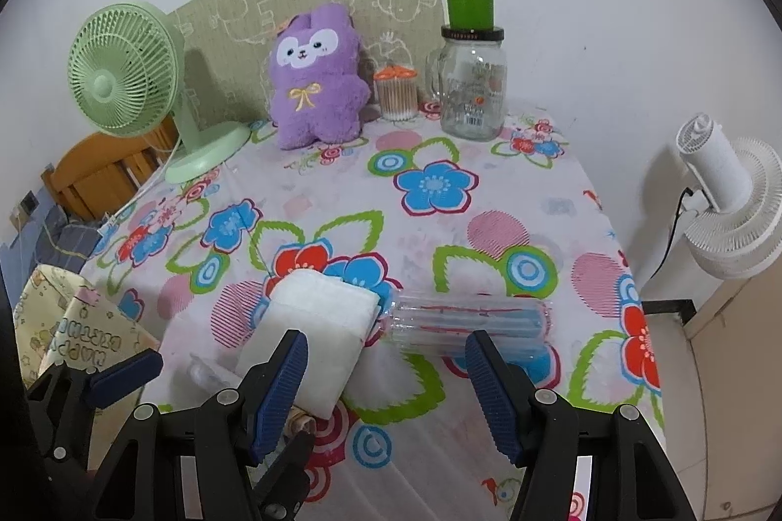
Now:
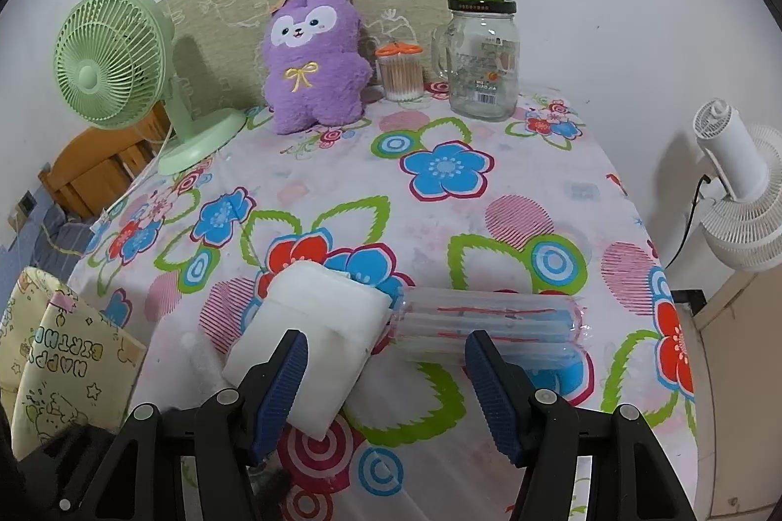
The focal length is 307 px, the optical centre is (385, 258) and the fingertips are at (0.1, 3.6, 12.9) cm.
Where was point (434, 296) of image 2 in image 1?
[420, 298]
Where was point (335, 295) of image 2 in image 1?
[334, 297]
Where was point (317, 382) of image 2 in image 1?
[320, 372]
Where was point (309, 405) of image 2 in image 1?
[313, 391]
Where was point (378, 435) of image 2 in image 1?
[370, 415]
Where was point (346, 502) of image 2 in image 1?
[342, 474]
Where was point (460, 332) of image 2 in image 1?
[439, 327]
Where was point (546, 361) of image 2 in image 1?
[515, 354]
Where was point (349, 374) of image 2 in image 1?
[347, 363]
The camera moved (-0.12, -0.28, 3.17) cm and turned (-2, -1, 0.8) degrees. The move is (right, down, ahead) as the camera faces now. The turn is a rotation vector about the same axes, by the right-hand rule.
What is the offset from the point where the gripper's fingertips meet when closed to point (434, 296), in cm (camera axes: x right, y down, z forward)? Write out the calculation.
In image 1: (420, 298)
Lens distortion: small
Without the rotation = (420, 298) rotated by (2, 1, -0.8) degrees = (426, 287)
Disparity in y = 287 - 296 = -9 px, too small to triangulate
Depth ~ 16.7 cm
Right of the camera = (x - centre x) * depth / focal length = (434 - 385) * 16.7 / 307 = 2.7 cm
Down from the camera = (y - centre y) * depth / focal length = (296 - 258) * 16.7 / 307 = 2.1 cm
From the fingertips = (right, down, depth) - fingertips = (2.7, 2.1, 16.7) - (0.1, 3.6, 12.9) = (2.6, -1.5, 3.8) cm
Is that point where the fingertips would close? no
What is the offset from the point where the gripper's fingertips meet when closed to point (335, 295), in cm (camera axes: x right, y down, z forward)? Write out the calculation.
In image 1: (334, 297)
Lens distortion: small
Without the rotation = (334, 297) rotated by (2, 1, -0.8) degrees = (340, 287)
Disparity in y = 287 - 295 = -8 px, too small to triangulate
Depth ~ 17.0 cm
Right of the camera = (x - centre x) * depth / focal length = (335 - 385) * 17.0 / 307 = -2.8 cm
Down from the camera = (y - centre y) * depth / focal length = (295 - 258) * 17.0 / 307 = 2.0 cm
From the fingertips = (right, down, depth) - fingertips = (-2.8, 2.0, 17.0) - (0.1, 3.6, 12.9) = (-2.9, -1.6, 4.1) cm
Is that point where the fingertips would close? no
